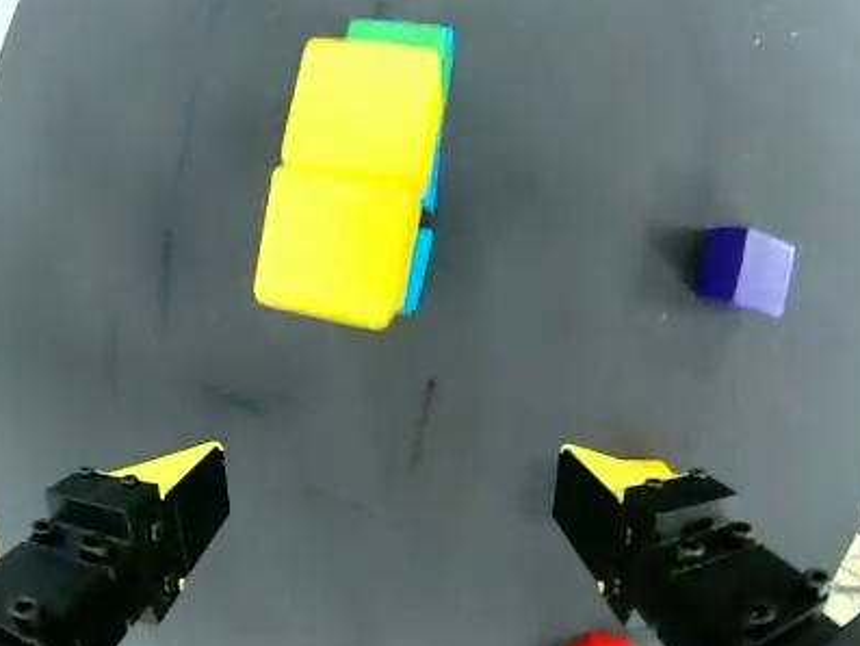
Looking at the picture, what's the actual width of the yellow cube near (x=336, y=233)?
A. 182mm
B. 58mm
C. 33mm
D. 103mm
C. 33mm
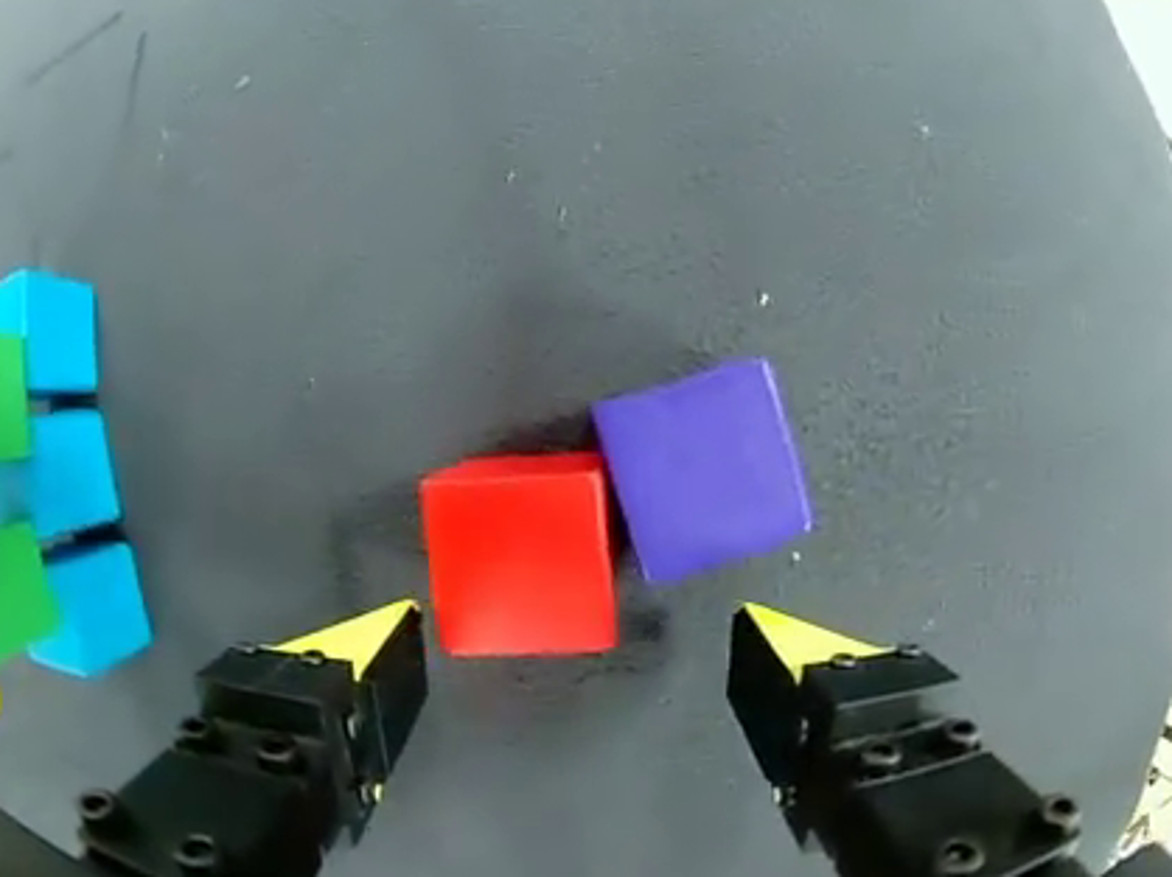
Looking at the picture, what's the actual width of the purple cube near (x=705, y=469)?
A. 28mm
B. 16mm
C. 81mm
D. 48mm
A. 28mm
